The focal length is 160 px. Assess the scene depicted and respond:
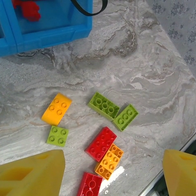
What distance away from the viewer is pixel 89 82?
1.204ft

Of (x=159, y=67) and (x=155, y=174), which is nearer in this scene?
(x=155, y=174)

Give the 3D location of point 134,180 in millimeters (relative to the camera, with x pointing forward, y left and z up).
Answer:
(335, -77, -177)

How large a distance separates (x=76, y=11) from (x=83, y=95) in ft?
0.610

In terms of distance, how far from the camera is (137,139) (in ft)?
1.202

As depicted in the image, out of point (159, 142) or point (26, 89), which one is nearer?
point (26, 89)

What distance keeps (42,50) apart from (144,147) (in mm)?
312

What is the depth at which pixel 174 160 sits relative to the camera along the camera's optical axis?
7.4cm

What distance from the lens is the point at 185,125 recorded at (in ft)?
1.413

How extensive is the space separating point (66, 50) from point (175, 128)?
34.0 centimetres

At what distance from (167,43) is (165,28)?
0.437 feet

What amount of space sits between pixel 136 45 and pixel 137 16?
11.5cm

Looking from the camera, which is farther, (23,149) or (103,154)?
(103,154)

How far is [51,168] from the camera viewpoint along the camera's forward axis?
0.078 metres

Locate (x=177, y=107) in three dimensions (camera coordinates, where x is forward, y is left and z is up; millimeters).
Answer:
(441, -229, -26)

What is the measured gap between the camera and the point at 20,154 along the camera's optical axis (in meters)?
0.282

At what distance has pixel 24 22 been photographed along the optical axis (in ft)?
1.152

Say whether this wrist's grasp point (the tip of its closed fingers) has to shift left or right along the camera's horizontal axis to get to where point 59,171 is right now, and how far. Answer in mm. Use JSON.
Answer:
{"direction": "left", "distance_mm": 30}

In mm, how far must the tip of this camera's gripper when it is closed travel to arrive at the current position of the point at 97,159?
227

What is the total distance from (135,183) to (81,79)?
25.4 centimetres

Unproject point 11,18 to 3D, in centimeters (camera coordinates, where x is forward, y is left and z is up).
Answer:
(25.3, 13.1, 12.0)

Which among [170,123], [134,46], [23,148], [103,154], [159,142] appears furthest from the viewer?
[134,46]

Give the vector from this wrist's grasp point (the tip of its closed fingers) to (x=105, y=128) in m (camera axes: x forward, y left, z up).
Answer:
(0.234, -0.007, -0.028)

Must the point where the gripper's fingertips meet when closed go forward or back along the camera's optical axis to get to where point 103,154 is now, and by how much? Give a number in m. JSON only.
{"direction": "forward", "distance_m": 0.218}

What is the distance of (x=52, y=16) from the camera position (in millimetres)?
380

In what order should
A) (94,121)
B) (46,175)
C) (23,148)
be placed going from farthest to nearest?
1. (94,121)
2. (23,148)
3. (46,175)

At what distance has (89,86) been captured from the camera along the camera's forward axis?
364mm
